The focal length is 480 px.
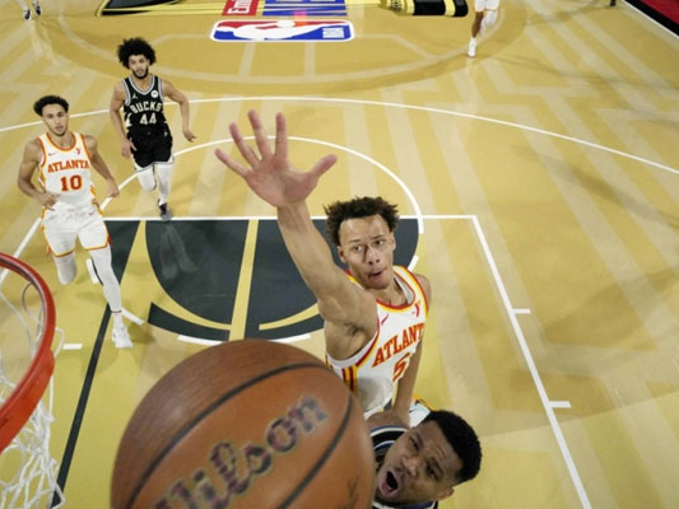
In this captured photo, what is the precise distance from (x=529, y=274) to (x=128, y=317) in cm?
369

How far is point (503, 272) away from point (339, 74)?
16.1ft

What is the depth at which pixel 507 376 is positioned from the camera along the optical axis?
12.5ft

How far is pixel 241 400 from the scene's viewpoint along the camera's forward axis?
1.33 metres

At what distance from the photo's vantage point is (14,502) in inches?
110

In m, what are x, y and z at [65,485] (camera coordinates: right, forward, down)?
(-1.73, 2.98, 1.46)

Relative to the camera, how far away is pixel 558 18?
404 inches

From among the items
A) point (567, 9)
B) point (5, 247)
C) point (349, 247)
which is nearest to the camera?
point (349, 247)

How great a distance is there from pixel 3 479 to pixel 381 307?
107 inches

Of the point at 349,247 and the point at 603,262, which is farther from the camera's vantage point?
the point at 603,262

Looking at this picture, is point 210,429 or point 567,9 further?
point 567,9

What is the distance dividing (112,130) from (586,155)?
6.30 m

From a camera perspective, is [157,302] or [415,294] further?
[157,302]

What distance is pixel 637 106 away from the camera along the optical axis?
737cm

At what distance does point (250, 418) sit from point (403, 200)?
436 centimetres

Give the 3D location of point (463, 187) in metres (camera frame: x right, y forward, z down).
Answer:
(1.44, 5.68, -0.78)

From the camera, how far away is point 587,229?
5.20m

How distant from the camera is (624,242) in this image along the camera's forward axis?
16.7ft

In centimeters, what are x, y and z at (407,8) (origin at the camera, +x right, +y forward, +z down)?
(144, 1039, -528)

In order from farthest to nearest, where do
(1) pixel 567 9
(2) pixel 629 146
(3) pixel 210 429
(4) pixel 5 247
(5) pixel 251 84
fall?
(1) pixel 567 9
(5) pixel 251 84
(2) pixel 629 146
(4) pixel 5 247
(3) pixel 210 429

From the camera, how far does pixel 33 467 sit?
2.88 m

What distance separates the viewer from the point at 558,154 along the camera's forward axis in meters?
6.30

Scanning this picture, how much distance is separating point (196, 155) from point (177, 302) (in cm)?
257
